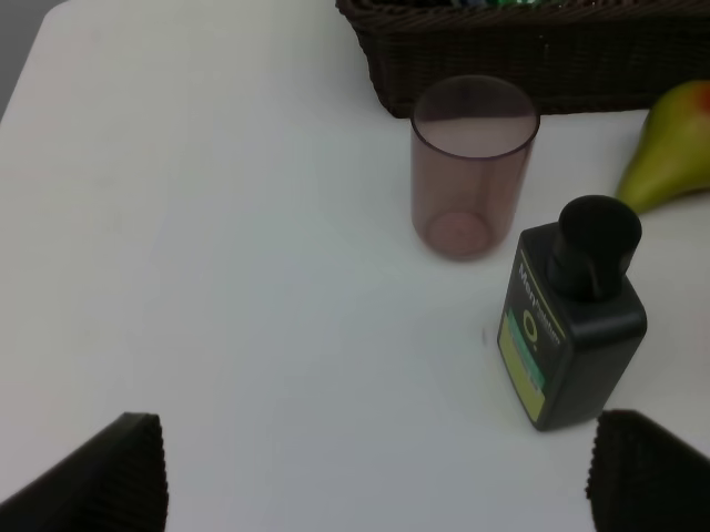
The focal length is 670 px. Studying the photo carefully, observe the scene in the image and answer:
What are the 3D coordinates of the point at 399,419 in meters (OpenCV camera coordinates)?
(0.020, 0.079, 0.356)

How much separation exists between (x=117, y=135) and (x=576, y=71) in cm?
31.4

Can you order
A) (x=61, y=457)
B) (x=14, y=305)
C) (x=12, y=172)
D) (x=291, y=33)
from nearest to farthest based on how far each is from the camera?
(x=61, y=457) < (x=14, y=305) < (x=12, y=172) < (x=291, y=33)

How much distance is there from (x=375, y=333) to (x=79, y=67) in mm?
316

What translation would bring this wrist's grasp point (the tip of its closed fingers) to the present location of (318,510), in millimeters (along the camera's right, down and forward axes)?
(-24, 87, 205)

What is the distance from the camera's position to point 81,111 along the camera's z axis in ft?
1.59

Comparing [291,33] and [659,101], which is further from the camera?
[291,33]

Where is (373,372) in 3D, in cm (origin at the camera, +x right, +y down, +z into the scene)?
(0.7, 5.7, 37.2)

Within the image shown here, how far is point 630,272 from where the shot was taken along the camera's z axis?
392mm

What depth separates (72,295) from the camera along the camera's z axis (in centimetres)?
39.7

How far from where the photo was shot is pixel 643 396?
35.7cm

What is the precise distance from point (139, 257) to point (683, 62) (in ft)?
1.20

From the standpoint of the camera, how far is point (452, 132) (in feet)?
1.25

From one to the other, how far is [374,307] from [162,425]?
0.13 m

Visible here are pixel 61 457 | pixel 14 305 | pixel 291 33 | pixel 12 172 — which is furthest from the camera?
pixel 291 33

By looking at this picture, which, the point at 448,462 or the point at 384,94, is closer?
the point at 448,462

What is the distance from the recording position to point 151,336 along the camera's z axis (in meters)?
0.38

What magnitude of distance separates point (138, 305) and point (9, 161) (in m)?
0.15

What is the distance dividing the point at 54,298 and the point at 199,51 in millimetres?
234

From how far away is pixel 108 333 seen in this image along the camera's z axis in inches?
15.10

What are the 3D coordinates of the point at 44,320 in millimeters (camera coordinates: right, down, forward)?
(-180, 29, 387)

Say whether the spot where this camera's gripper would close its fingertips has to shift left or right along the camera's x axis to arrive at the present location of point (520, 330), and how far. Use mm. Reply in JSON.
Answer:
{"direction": "right", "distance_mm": 73}

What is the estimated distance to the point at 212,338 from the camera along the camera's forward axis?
1.256 ft

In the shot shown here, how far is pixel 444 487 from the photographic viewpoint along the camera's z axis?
33.6 centimetres

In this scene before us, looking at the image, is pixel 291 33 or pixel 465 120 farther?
pixel 291 33

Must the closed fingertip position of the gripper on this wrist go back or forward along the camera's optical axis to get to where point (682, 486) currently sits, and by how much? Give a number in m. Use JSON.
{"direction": "back", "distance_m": 0.031}

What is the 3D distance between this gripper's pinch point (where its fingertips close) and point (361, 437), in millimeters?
234
